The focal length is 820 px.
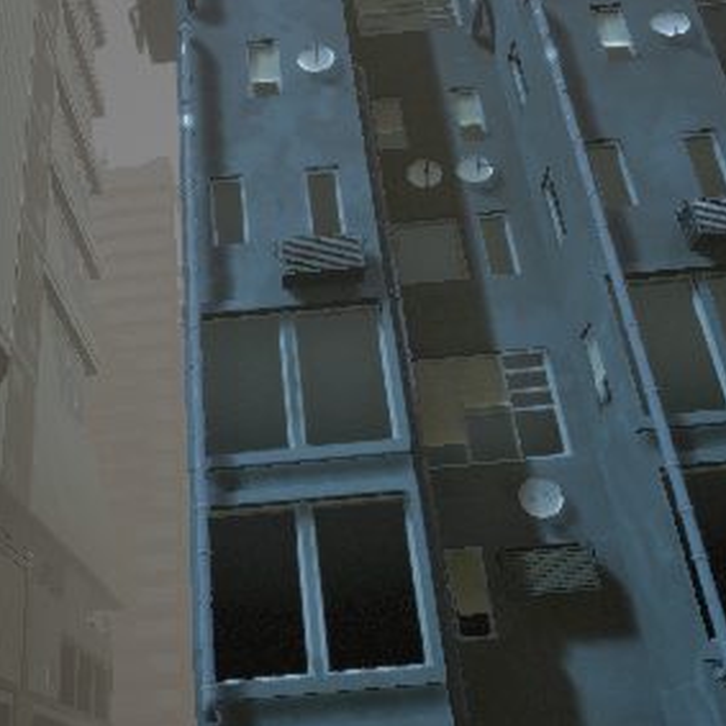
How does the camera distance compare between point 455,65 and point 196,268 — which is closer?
point 196,268

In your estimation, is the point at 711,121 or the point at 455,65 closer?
the point at 711,121

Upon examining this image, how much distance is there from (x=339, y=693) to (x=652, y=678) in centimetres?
451

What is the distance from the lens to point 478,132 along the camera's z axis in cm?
1624

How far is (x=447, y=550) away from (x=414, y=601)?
193 centimetres

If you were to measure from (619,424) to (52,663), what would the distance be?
80.2 feet

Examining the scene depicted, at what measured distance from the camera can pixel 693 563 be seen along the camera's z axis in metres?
10.6

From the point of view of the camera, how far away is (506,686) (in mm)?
11016

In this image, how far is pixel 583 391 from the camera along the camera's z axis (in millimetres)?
13238

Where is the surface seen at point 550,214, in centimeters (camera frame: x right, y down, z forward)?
(306, -240, 1448)

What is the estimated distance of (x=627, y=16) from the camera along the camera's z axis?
15347 millimetres

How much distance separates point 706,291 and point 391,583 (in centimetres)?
630

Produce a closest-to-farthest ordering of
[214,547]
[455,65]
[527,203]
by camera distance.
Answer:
1. [214,547]
2. [527,203]
3. [455,65]

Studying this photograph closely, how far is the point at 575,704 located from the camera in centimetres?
1094

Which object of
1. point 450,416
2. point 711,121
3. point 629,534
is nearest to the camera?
point 629,534

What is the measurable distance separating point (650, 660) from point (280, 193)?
8.72 metres

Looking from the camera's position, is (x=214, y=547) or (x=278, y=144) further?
(x=278, y=144)

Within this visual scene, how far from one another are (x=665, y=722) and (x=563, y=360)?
5.54 metres

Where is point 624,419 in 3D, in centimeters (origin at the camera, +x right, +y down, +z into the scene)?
(354, 84, 1171)

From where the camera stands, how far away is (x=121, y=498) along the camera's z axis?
7453cm

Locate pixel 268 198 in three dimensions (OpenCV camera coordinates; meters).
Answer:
(-1.55, -2.52, 13.17)

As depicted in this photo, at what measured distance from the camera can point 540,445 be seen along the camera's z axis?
42.7ft

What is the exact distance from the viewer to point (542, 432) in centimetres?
1312
